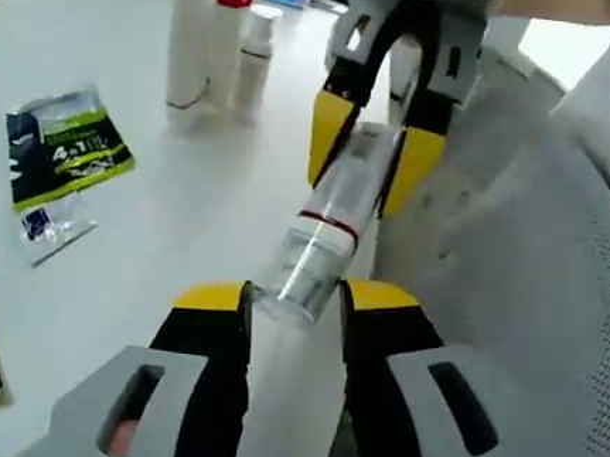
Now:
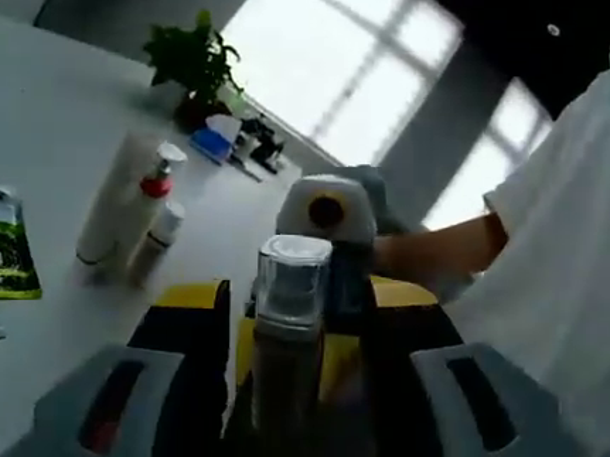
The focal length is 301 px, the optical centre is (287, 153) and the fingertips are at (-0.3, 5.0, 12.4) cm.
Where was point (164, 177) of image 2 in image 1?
out of view
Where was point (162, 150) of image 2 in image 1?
out of view
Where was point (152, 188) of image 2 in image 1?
[231, 1]
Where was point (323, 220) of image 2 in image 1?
out of view
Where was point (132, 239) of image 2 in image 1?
[225, 68]
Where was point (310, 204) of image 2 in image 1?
out of view
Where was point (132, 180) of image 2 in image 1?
out of view
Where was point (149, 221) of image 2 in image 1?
[239, 37]
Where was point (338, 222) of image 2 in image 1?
out of view
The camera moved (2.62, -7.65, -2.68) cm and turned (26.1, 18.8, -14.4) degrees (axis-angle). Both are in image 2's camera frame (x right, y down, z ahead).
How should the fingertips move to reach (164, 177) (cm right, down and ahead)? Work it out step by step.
In image 1: out of view, so can't triangulate
Estimated depth ≈ 29.2 cm
Right of the camera ≈ -12.6 cm
Down from the camera ≈ 2.5 cm
From the fingertips = (right, down, depth) − fingertips = (-12.6, 2.5, 29.2) − (-0.3, 5.0, 12.4) = (-12.3, -2.5, 16.8) cm
Between the fingers? no
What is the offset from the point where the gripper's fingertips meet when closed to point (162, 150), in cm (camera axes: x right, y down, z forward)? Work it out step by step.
In image 1: out of view, so can't triangulate
Estimated depth ≈ 28.4 cm
Right of the camera ≈ -12.6 cm
Down from the camera ≈ -0.3 cm
From the fingertips = (right, down, depth) − fingertips = (-12.6, -0.3, 28.4) − (-0.3, 5.0, 12.4) = (-12.3, -5.3, 16.0) cm
Between the fingers? no
